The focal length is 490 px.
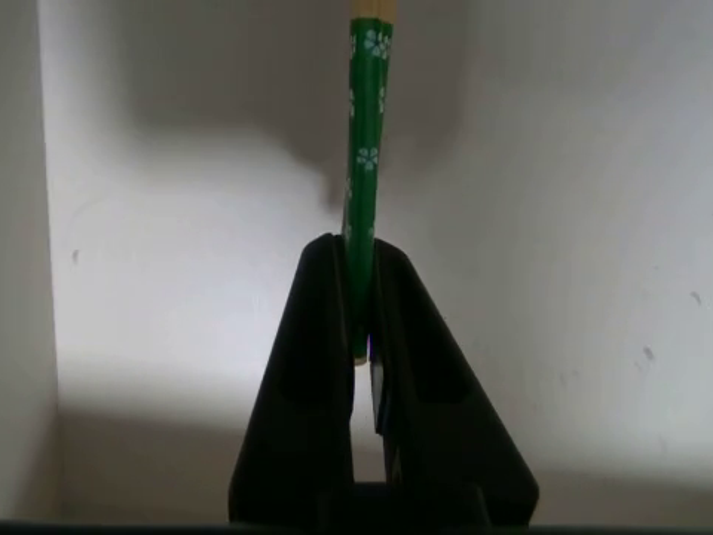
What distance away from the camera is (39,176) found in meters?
0.132

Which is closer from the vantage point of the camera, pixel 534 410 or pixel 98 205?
pixel 98 205

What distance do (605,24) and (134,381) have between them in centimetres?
19.1

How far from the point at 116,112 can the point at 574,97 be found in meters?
0.129

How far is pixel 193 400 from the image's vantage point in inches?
7.38

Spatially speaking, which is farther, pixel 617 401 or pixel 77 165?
pixel 617 401

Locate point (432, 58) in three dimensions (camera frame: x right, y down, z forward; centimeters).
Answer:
(2.0, -5.6, 13.3)

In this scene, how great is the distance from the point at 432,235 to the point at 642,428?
5.34 inches

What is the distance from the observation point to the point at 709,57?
0.461ft

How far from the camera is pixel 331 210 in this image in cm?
15.1

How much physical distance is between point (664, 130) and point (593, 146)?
0.020 metres

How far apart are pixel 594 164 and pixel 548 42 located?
0.041 meters

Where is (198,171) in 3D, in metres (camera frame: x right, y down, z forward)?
(-0.048, -0.029, 0.142)

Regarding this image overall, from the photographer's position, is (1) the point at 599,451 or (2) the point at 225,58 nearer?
(2) the point at 225,58

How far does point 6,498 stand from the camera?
0.482ft

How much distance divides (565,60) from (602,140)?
2.8 cm

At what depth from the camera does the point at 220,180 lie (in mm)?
144

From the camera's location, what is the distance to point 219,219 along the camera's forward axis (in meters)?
0.151

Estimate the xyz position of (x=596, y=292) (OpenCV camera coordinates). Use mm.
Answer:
(84, 9, 178)

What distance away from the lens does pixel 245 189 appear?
0.146 meters

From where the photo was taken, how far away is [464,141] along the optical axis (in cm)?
14.6
